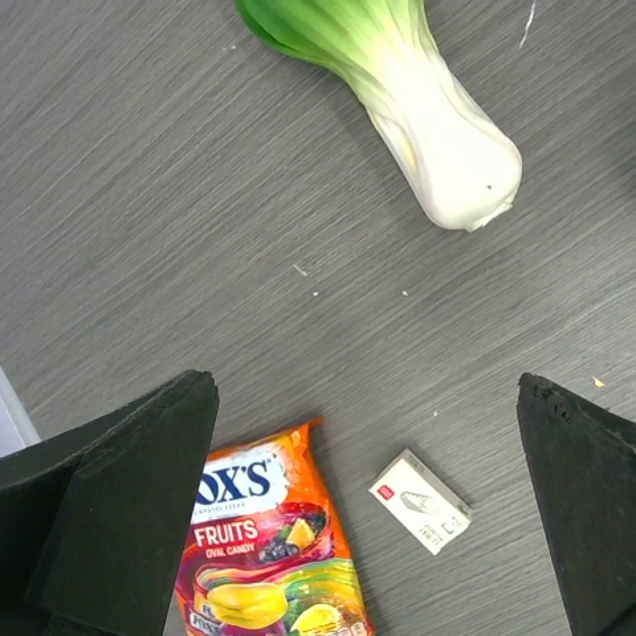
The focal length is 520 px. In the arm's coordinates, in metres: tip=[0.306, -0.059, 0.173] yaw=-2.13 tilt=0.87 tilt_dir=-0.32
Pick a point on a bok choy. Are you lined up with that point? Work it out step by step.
Bok choy: at (460, 164)
Going straight down, the gripper lands at: (442, 341)
Offset right in the image: about 0.016 m
Offset up in the image: about 0.086 m
Image right, in the arm's axes = (cos(yaw), sin(yaw)) = (cos(-2.13), sin(-2.13)) = (-0.531, -0.848)
Image up, in the arm's axes = (-sin(yaw), cos(yaw)) = (0.848, -0.531)
Move = offset right * image right + offset up * image up = 0.016 * (-0.531, -0.848) + 0.086 * (0.848, -0.531) = (0.064, -0.059) m
New position = tip + move = (0.306, -0.059) + (0.064, -0.059) = (0.370, -0.118) m
Length of the move = sqrt(0.064^2 + (-0.059)^2) = 0.087 m
Lined up (within 0.02 m)? 0.087 >= 0.02, so no
